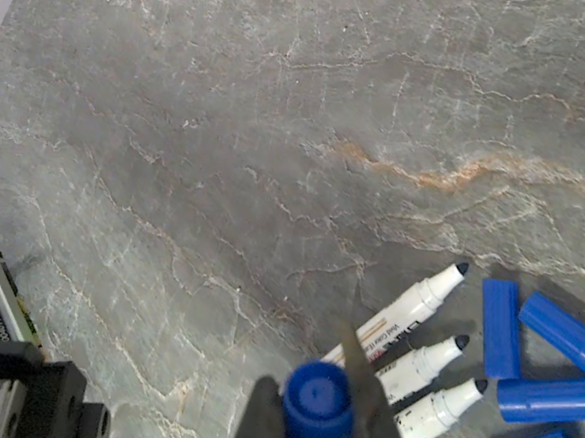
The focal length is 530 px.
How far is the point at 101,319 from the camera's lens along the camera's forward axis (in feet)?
1.26

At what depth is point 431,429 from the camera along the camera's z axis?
0.766ft

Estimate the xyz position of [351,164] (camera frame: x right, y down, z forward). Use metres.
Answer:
(0.031, -0.028, 0.276)

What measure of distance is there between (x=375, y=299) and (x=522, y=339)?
0.07m

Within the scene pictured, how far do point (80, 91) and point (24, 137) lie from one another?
0.08 metres

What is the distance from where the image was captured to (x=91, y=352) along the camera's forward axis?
1.272 ft

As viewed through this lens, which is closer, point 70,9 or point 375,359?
point 375,359

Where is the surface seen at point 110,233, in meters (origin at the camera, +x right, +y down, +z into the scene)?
(-0.127, 0.006, 0.390)

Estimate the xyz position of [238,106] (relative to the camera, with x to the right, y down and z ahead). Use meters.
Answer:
(-0.033, -0.067, 0.327)

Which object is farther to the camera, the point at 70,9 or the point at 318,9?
the point at 70,9

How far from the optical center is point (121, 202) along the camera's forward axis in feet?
1.27

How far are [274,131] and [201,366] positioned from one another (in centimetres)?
13.2

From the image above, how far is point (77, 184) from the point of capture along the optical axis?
0.42 m

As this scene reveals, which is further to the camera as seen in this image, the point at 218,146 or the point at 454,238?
the point at 218,146

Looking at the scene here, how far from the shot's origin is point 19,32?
51.4cm

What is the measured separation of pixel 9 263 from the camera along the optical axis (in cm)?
46.6

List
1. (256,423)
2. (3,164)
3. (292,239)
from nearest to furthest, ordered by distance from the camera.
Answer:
(256,423) → (292,239) → (3,164)

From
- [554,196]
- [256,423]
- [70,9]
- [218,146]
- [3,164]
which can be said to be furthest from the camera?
[3,164]

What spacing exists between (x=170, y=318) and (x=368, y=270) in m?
0.14

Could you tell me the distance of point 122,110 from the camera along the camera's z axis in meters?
0.40

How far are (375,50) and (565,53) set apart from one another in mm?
94

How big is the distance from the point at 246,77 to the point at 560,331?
21.3 cm

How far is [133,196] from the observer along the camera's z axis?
379 millimetres
